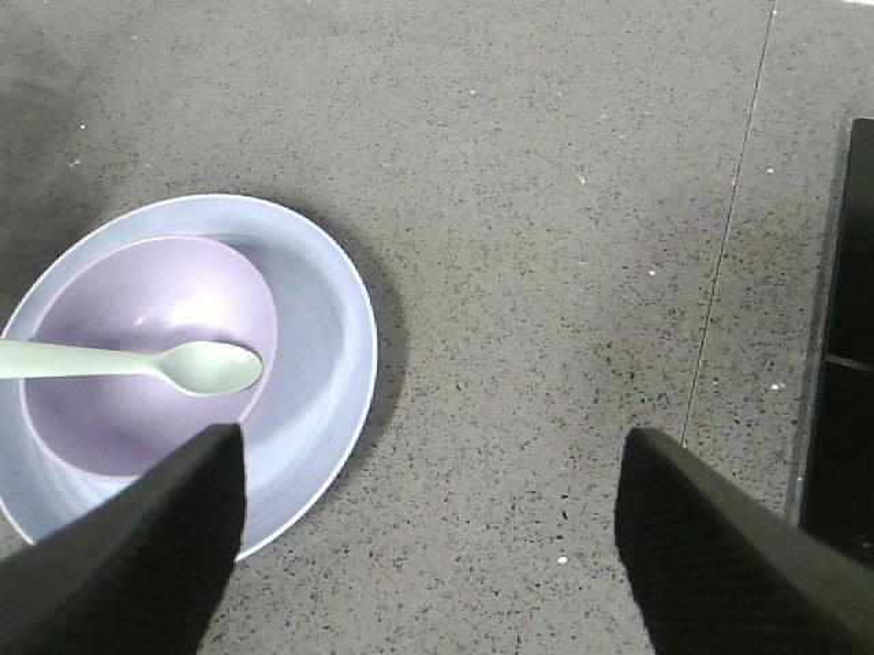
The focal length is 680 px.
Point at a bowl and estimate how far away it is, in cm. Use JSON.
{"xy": [165, 292], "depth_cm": 39.5}
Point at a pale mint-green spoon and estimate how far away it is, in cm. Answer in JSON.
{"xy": [198, 367], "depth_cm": 37.5}
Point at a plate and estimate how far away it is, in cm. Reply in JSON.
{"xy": [302, 429], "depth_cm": 37.3}
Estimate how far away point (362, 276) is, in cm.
41.9
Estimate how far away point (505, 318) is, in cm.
39.7
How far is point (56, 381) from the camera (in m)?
0.36
